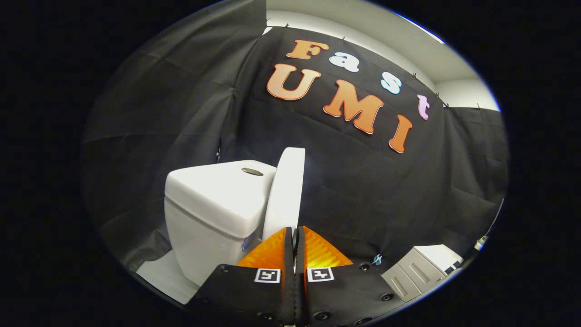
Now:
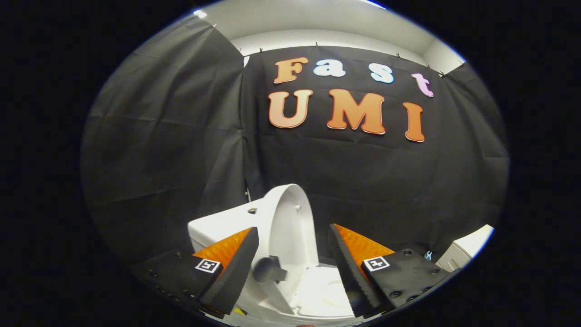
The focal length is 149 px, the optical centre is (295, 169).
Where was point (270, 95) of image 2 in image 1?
[277, 65]
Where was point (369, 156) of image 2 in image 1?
[350, 149]
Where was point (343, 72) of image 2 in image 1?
[356, 69]
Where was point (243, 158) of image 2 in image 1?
[224, 118]
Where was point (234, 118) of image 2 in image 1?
[231, 76]
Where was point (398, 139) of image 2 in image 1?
[381, 143]
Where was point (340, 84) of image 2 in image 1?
[349, 78]
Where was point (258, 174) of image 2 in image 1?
[234, 137]
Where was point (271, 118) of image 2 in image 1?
[269, 86]
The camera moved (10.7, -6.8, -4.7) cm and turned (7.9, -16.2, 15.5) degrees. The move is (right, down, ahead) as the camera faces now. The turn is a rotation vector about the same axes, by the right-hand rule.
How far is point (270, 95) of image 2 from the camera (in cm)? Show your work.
Same point in image 1: (277, 65)
Lens distortion: too large to triangulate
Depth ≈ 109.7 cm
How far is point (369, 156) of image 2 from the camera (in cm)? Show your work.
Same point in image 1: (350, 149)
Lens distortion: too large to triangulate
Depth ≈ 90.1 cm
